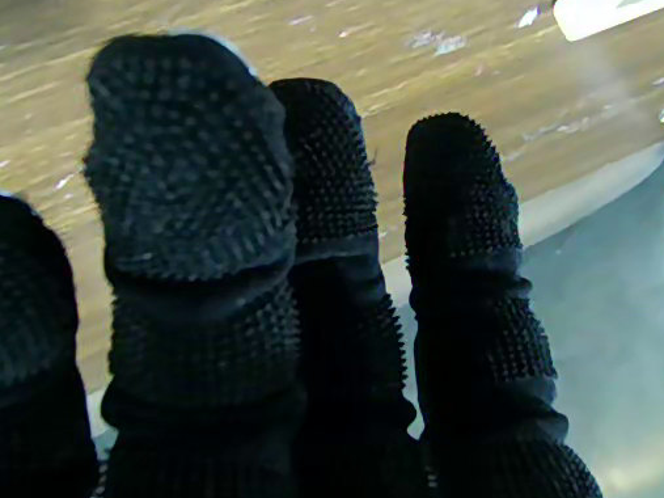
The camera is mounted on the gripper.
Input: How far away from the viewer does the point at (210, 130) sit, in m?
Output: about 0.061 meters
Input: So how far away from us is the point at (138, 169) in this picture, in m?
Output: about 0.062 meters
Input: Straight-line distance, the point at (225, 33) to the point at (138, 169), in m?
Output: about 0.093 meters
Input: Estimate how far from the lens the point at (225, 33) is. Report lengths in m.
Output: about 0.147 meters
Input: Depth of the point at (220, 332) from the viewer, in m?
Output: about 0.070 meters
